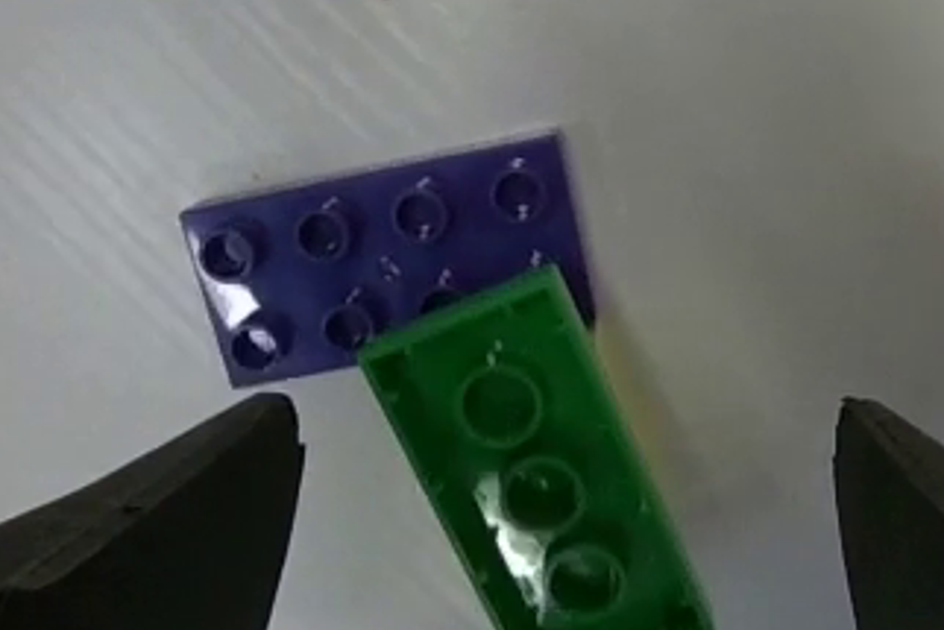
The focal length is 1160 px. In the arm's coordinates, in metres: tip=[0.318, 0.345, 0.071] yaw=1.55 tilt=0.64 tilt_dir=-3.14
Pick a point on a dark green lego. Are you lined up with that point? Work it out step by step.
Dark green lego: pixel (537, 493)
Where the gripper would land if lowered vertically: (572, 366)
Error right in the picture ≈ -0.006 m
Error up in the picture ≈ -0.020 m
Picture right, in the arm's axes = (cos(yaw), sin(yaw)) = (cos(1.55), sin(1.55)) = (0.021, 1.000)
Picture up, in the arm's axes = (-sin(yaw), cos(yaw)) = (-1.000, 0.021)
Move = error right * picture right + error up * picture up = -0.006 * (0.021, 1.000) + (-0.020) * (-1.000, 0.021) = (0.020, -0.006) m
Target = tip + move = (0.318, 0.345) + (0.020, -0.006) = (0.338, 0.339) m
Distance to move = sqrt(0.020^2 + (-0.006)^2) = 0.021 m
Lined up (within 0.02 m)? 0.021 >= 0.02, so no
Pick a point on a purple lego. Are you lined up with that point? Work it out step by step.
Purple lego: pixel (391, 271)
Where the gripper would land if lowered vertically: (572, 366)
Error right in the picture ≈ -0.031 m
Error up in the picture ≈ 0.010 m
Picture right, in the arm's axes = (cos(yaw), sin(yaw)) = (cos(1.55), sin(1.55)) = (0.021, 1.000)
Picture up, in the arm's axes = (-sin(yaw), cos(yaw)) = (-1.000, 0.021)
Move = error right * picture right + error up * picture up = -0.031 * (0.021, 1.000) + 0.010 * (-1.000, 0.021) = (-0.011, -0.031) m
Target = tip + move = (0.318, 0.345) + (-0.011, -0.031) = (0.307, 0.314) m
Distance to move = sqrt((-0.011)^2 + (-0.031)^2) = 0.033 m
Lined up (within 0.02 m)? 0.033 >= 0.02, so no
